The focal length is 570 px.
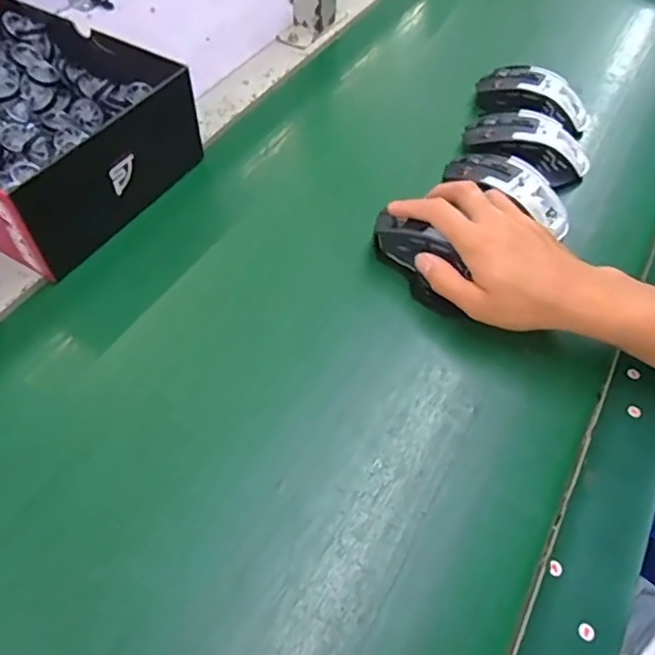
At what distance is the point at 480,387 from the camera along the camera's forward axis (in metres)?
0.411

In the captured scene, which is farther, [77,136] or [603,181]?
[603,181]

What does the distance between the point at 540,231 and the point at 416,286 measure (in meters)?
0.099

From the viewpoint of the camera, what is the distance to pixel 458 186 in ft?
1.426

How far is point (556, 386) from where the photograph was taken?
1.377 feet

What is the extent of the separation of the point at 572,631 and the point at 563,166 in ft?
1.262

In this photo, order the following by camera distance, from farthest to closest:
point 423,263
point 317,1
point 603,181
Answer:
point 317,1
point 603,181
point 423,263

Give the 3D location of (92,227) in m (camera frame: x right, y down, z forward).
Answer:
(-0.184, -0.078, 0.445)

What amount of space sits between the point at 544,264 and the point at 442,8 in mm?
863

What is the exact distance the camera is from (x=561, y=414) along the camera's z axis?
407 millimetres

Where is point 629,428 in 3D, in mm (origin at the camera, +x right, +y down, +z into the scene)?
(208, 69, 392)

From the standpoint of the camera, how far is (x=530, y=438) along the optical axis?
39.4cm

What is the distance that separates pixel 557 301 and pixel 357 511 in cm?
19.0

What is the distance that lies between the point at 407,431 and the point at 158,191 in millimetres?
285

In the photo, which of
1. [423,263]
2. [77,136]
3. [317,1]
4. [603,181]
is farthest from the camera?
[317,1]

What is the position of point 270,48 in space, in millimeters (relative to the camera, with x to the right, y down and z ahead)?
(-65, -318, 648)

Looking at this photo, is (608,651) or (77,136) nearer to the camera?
(608,651)

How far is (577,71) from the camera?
106.7 centimetres

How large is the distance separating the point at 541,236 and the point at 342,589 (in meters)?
0.269

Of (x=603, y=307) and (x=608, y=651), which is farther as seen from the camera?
(x=603, y=307)

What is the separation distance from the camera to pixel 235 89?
0.598 meters

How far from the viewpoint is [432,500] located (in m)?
0.357

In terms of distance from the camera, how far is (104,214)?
0.449 metres
